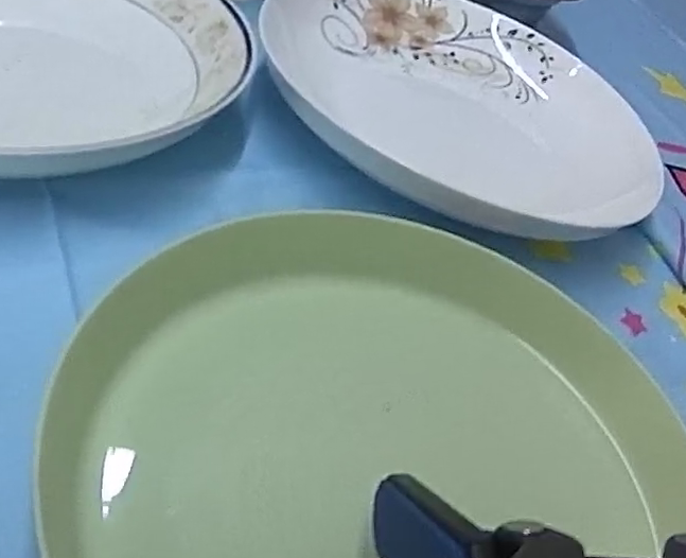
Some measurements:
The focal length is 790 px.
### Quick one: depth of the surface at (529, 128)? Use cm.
~35.5 cm.

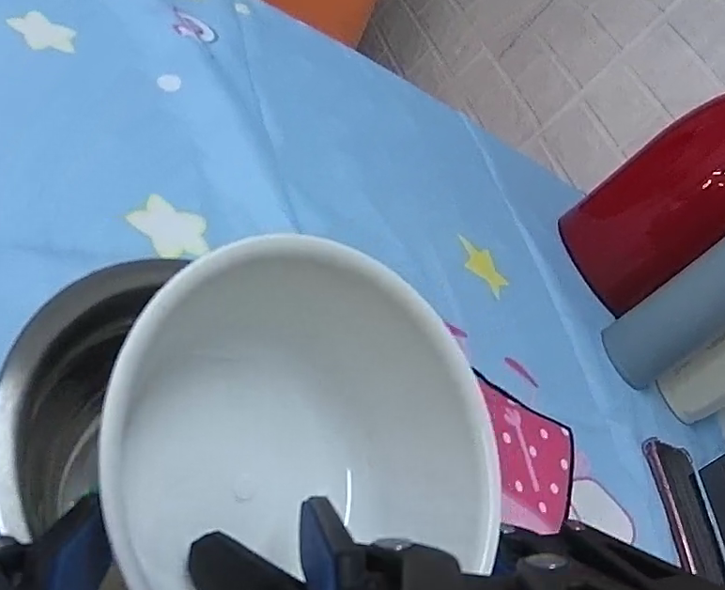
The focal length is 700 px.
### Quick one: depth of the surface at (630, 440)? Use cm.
~47.4 cm.

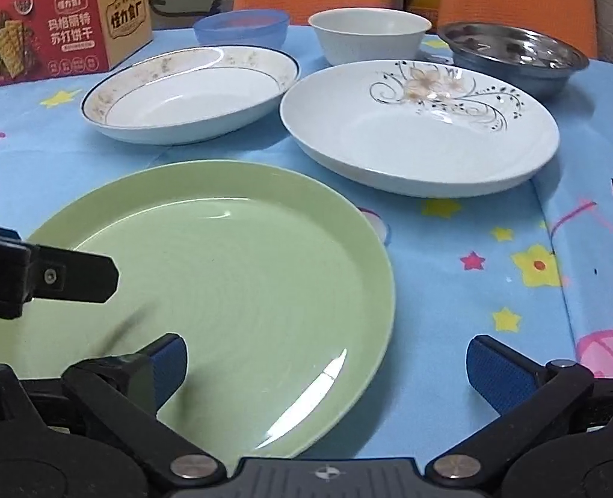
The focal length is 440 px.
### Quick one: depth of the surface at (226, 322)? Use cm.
~18.3 cm.

